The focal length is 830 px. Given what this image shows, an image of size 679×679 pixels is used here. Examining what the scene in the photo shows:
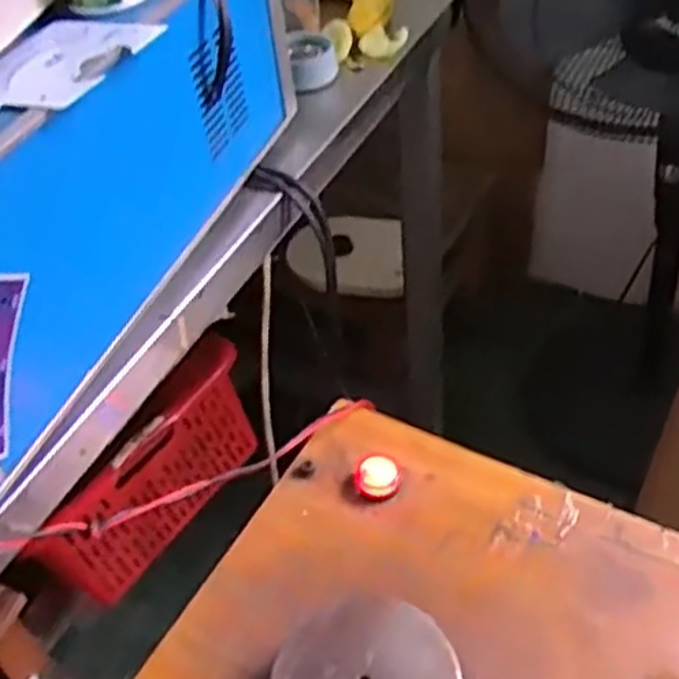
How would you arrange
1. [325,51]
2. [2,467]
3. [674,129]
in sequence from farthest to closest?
1. [674,129]
2. [325,51]
3. [2,467]

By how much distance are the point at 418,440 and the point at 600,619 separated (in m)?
0.155

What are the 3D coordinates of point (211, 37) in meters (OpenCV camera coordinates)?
(-0.080, -0.188, 0.505)

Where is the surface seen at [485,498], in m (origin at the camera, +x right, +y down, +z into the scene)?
(0.092, 0.101, 0.533)

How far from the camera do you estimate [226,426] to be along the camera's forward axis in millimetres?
1093

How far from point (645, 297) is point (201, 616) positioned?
989mm

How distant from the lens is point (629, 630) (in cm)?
46.7

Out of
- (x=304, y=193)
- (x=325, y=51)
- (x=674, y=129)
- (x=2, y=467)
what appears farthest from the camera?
(x=674, y=129)

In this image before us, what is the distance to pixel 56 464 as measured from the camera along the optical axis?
1.428 feet

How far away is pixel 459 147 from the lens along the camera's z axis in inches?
50.68

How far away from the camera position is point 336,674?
0.418 metres

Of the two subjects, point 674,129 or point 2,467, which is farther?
point 674,129

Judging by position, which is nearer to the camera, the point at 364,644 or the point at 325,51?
the point at 364,644

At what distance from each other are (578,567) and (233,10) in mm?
407

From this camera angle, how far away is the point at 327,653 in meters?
0.425

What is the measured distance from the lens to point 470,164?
51.73 inches

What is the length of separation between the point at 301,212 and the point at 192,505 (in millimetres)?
576

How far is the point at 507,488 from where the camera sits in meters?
0.537

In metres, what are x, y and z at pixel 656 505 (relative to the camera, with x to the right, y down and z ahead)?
(0.409, 0.213, 1.084)

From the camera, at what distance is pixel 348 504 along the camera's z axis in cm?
53.5

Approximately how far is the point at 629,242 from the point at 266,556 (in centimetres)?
111.7

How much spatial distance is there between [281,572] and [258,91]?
32.9 cm

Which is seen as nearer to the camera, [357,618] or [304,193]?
[357,618]
